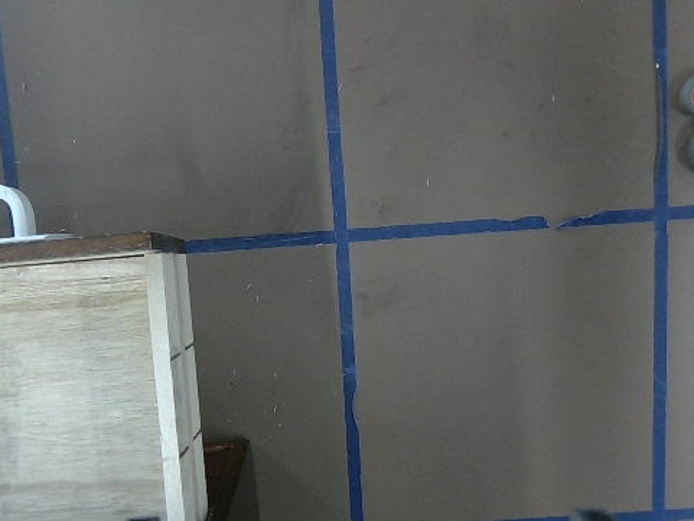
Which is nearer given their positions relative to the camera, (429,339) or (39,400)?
(39,400)

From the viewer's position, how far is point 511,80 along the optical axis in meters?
0.499

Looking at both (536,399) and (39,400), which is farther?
(536,399)

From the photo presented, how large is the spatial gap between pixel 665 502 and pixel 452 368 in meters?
0.204

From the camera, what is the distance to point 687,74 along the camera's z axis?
1.653 feet

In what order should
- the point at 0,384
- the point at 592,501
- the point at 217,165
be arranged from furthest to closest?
the point at 592,501, the point at 217,165, the point at 0,384

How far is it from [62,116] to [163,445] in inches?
10.82

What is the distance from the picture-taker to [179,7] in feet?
1.587

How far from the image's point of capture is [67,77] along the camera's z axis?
1.591 feet

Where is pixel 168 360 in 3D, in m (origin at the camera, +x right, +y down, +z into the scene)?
(-0.093, 0.052, 0.341)

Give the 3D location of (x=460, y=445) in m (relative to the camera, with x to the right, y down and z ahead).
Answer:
(0.089, 0.145, 0.525)

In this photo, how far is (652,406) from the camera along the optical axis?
20.78 inches

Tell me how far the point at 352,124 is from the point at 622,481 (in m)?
0.349

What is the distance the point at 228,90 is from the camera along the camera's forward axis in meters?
0.491

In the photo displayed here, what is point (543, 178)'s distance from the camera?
0.507 metres

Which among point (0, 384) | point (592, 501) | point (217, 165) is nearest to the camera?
point (0, 384)

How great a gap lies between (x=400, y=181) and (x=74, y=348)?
0.842ft

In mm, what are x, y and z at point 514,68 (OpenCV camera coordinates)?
(121, -139, 498)

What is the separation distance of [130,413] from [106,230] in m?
0.167

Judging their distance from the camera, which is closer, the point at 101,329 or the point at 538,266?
the point at 101,329

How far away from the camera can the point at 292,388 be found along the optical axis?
51.5cm

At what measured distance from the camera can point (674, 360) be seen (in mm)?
525

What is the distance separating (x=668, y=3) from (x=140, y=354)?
0.438m
